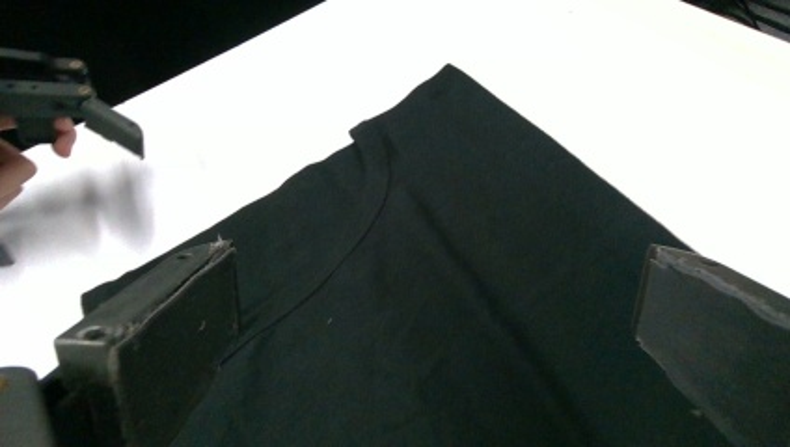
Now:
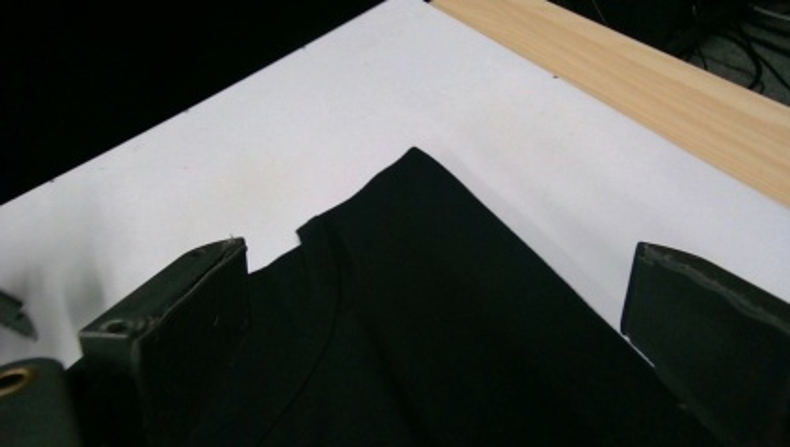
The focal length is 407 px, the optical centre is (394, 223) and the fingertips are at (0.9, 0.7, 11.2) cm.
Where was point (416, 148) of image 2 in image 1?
[450, 65]
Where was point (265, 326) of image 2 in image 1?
[327, 201]
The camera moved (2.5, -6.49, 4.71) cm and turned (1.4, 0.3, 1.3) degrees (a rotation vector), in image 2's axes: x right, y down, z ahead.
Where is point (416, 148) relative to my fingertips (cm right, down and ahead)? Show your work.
Same point in image 1: (450, 65)
Lens distortion: small
With the camera's turn undone = (450, 65) rotated by (-1.4, -0.3, -1.3) degrees = (444, 75)
Parallax in y = 75 - 148 = -73 px
Pixels from centre = 75 - 223 = -148 px
Depth = (focal length * move down - pixels from centre * move ahead) / parallax = (407 * (-6.49) - (-148) * 4.71) / (-73) = (-2641.43 - (-697.08)) / (-73) = -1944.35 / (-73) = 26.6 cm
Right of the camera = (x - centre x) * depth / focal length = (416 - 394) * 26.6 / 407 = 1.4 cm
Down from the camera = (y - centre y) * depth / focal length = (148 - 223) * 26.6 / 407 = -4.9 cm
Offset = (right, down, depth) - fingertips = (1.4, -4.9, 26.6) - (0.9, 0.7, 11.2) = (0.5, -5.6, 15.4) cm
Between the fingers? no
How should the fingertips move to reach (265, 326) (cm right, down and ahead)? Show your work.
Same point in image 1: (327, 201)
Lens distortion: small
With the camera's turn undone = (327, 201) rotated by (-1.4, -0.3, -1.3) degrees = (325, 212)
Parallax in y = 212 - 326 = -114 px
Pixels from centre = 212 - 223 = -11 px
Depth = (focal length * move down - pixels from centre * move ahead) / parallax = (407 * (-6.49) - (-11) * 4.71) / (-114) = (-2641.43 - (-51.81)) / (-114) = -2589.62 / (-114) = 22.7 cm
Right of the camera = (x - centre x) * depth / focal length = (265 - 394) * 22.7 / 407 = -7.2 cm
Down from the camera = (y - centre y) * depth / focal length = (326 - 223) * 22.7 / 407 = 5.7 cm
Offset = (right, down, depth) - fingertips = (-7.2, 5.7, 22.7) - (0.9, 0.7, 11.2) = (-8.1, 5.0, 11.5) cm
Between the fingers? no
